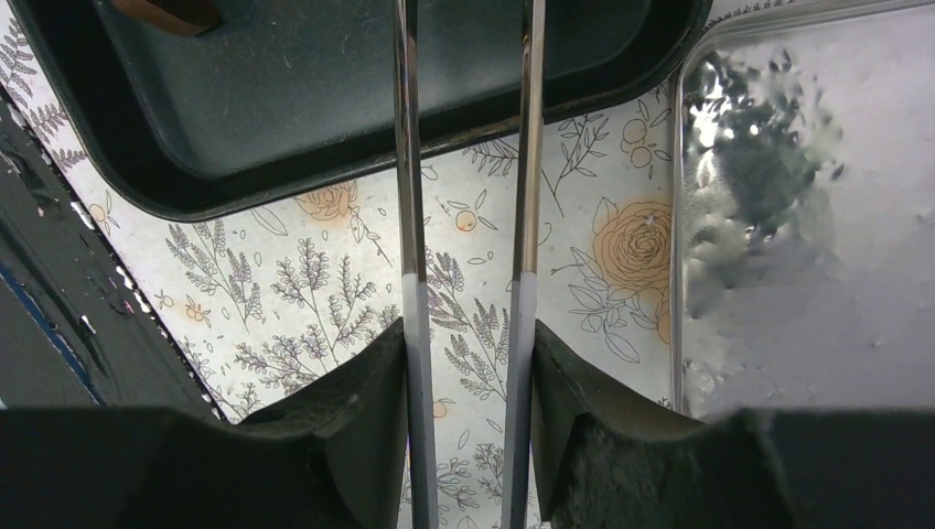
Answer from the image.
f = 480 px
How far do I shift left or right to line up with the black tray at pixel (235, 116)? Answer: Close to 10 centimeters to the left.
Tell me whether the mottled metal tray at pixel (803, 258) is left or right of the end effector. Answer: Right, as far as I can tell.
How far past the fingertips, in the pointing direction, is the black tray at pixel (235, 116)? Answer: Estimated 10 centimeters.
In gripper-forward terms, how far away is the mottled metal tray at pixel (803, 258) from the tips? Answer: I'd say 5 centimeters.
